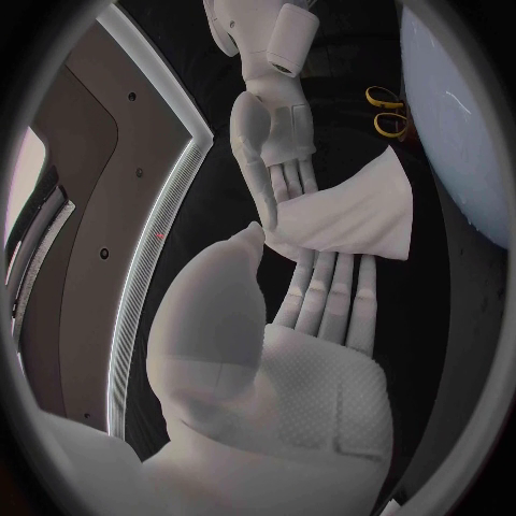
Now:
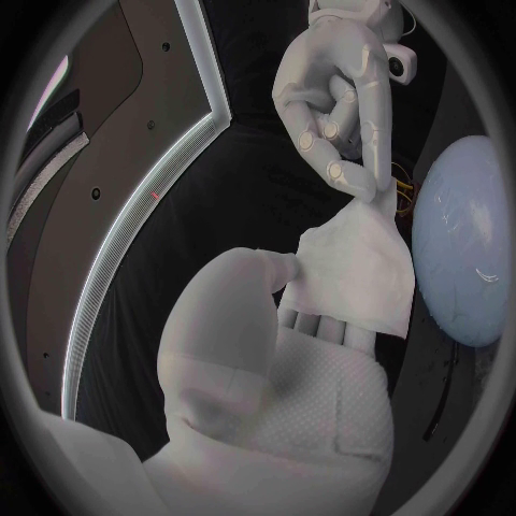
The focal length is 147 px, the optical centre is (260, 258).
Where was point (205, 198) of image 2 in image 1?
[206, 219]
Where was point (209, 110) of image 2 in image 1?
[190, 137]
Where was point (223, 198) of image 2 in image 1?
[222, 212]
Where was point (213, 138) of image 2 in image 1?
[201, 161]
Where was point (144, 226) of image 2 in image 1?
[157, 267]
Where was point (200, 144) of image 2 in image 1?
[191, 171]
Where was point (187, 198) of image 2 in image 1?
[190, 226]
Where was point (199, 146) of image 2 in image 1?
[190, 174]
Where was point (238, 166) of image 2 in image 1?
[229, 176]
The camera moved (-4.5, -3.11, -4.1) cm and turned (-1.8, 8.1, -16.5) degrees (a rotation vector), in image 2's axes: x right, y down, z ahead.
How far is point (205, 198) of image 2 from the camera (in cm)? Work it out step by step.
Same point in image 1: (206, 219)
Lens distortion: too large to triangulate
Depth ≈ 94.7 cm
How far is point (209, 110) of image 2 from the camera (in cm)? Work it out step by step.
Same point in image 1: (190, 137)
Lens distortion: too large to triangulate
Depth ≈ 106.0 cm
